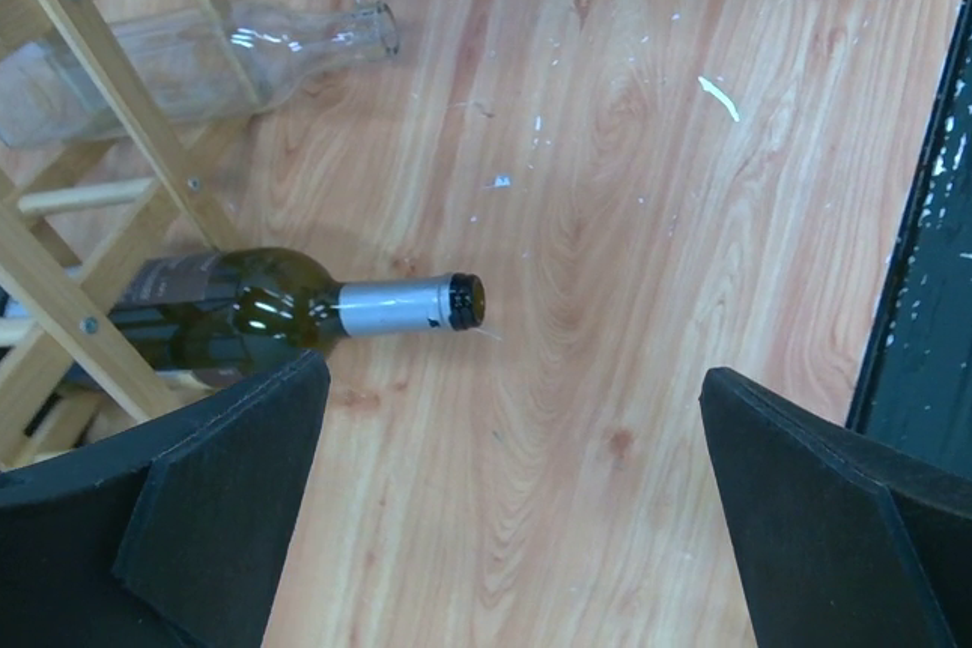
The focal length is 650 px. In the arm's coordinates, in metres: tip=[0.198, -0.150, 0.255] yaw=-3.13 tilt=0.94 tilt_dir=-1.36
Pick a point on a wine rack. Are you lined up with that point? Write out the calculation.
Wine rack: pixel (9, 0)
Spot straight below the gripper: (624, 343)
Gap right in the image: about -0.238 m
Gap up in the image: about 0.143 m
Image right, in the arm's axes = (cos(yaw), sin(yaw)) = (cos(-3.13), sin(-3.13)) = (-1.000, -0.012)
Image up, in the arm's axes = (-sin(yaw), cos(yaw)) = (0.012, -1.000)
Move = gap right * image right + gap up * image up = -0.238 * (-1.000, -0.012) + 0.143 * (0.012, -1.000) = (0.240, -0.140) m
New position = tip + move = (0.198, -0.150) + (0.240, -0.140) = (0.438, -0.290) m
Distance to move = sqrt(0.240^2 + (-0.140)^2) = 0.278 m
Lined up (within 0.02 m)? 0.278 >= 0.02, so no
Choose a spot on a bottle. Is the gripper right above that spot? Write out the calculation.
Bottle: pixel (36, 98)
Spot straight below the gripper: (624, 343)
Gap right in the image: about -0.344 m
Gap up in the image: about 0.141 m
Image right, in the arm's axes = (cos(yaw), sin(yaw)) = (cos(-3.13), sin(-3.13)) = (-1.000, -0.012)
Image up, in the arm's axes = (-sin(yaw), cos(yaw)) = (0.012, -1.000)
Move = gap right * image right + gap up * image up = -0.344 * (-1.000, -0.012) + 0.141 * (0.012, -1.000) = (0.346, -0.137) m
New position = tip + move = (0.198, -0.150) + (0.346, -0.137) = (0.544, -0.287) m
Distance to move = sqrt(0.346^2 + (-0.137)^2) = 0.372 m
Lined up (within 0.02 m)? 0.372 >= 0.02, so no
